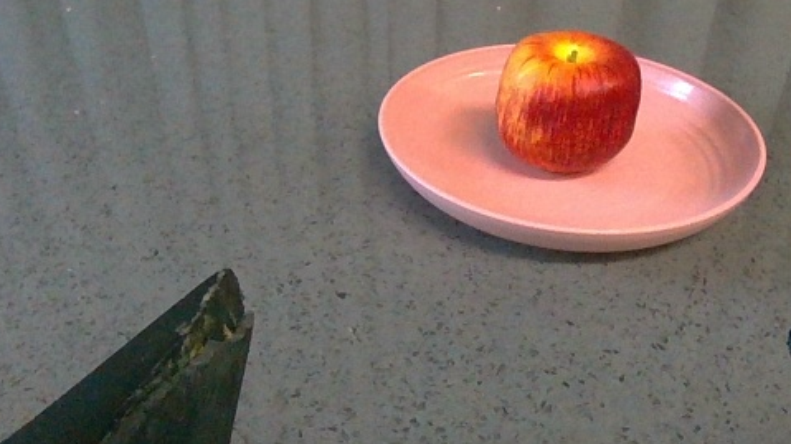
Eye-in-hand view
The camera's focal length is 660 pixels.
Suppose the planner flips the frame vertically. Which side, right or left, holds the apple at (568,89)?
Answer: Right.
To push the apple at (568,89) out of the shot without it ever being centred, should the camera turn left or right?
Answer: Left.
